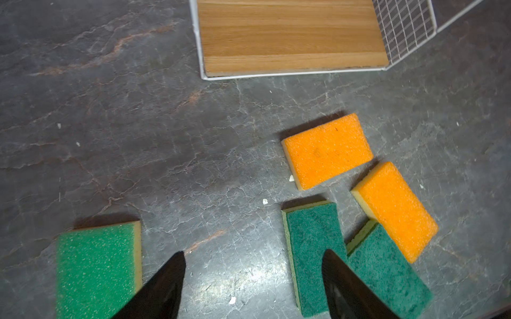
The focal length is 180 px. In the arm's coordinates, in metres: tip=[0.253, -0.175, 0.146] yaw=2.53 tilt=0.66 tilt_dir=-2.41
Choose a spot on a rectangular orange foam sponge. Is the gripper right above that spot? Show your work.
Rectangular orange foam sponge: pixel (384, 195)
Spot straight below the gripper: (233, 221)
Error right in the picture ≈ 0.208 m
Error up in the picture ≈ 0.027 m
Picture right, in the arm's axes = (cos(yaw), sin(yaw)) = (cos(2.53), sin(2.53)) = (-0.819, 0.574)
Picture up, in the arm's axes = (-sin(yaw), cos(yaw)) = (-0.574, -0.819)
Move = error right * picture right + error up * picture up = 0.208 * (-0.819, 0.574) + 0.027 * (-0.574, -0.819) = (-0.186, 0.097) m
Goal = tip + move = (0.253, -0.175) + (-0.186, 0.097) = (0.067, -0.078) m
Distance to move = sqrt((-0.186)^2 + 0.097^2) = 0.210 m
Lined up (within 0.02 m)? 0.210 >= 0.02, so no
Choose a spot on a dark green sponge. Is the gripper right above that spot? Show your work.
Dark green sponge: pixel (376, 260)
Spot straight below the gripper: (233, 221)
Error right in the picture ≈ 0.186 m
Error up in the picture ≈ -0.051 m
Picture right, in the arm's axes = (cos(yaw), sin(yaw)) = (cos(2.53), sin(2.53)) = (-0.819, 0.574)
Picture up, in the arm's axes = (-sin(yaw), cos(yaw)) = (-0.574, -0.819)
Move = error right * picture right + error up * picture up = 0.186 * (-0.819, 0.574) + (-0.051) * (-0.574, -0.819) = (-0.123, 0.149) m
Goal = tip + move = (0.253, -0.175) + (-0.123, 0.149) = (0.130, -0.026) m
Distance to move = sqrt((-0.123)^2 + 0.149^2) = 0.193 m
Lined up (within 0.02 m)? 0.193 >= 0.02, so no
